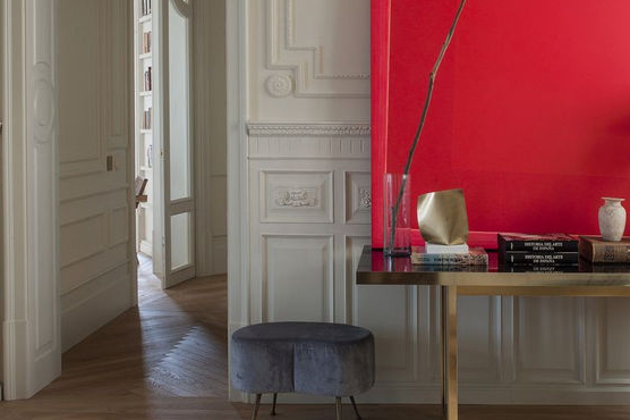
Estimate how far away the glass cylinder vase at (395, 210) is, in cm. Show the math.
Edge pixels: (397, 174), (397, 255)
Real size ≈ 32.6 cm
Apparent size = 255 − 174 = 81 px
Focal length ≈ 890 px
Depth = focal length × real size / apparent size = 890 × 32.6 / 81 = 358.2 cm
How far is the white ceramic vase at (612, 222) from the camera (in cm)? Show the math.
Edge pixels: (612, 197), (612, 242)
Real size ≈ 17.7 cm
Apparent size = 242 − 197 = 45 px
Depth = focal length × real size / apparent size = 890 × 17.7 / 45 = 350.1 cm
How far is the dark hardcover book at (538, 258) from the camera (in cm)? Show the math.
Edge pixels: (499, 259), (579, 259)
Real size ≈ 30.5 cm
Apparent size = 579 − 499 = 80 px
Depth = focal length × real size / apparent size = 890 × 30.5 / 80 = 339.3 cm
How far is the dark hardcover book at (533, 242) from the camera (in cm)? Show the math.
Edge pixels: (497, 242), (578, 245)
Real size ≈ 31.0 cm
Apparent size = √((578 − 497)² + (245 − 242)²) = 81 px
Depth = focal length × real size / apparent size = 890 × 31.0 / 81 = 340.6 cm
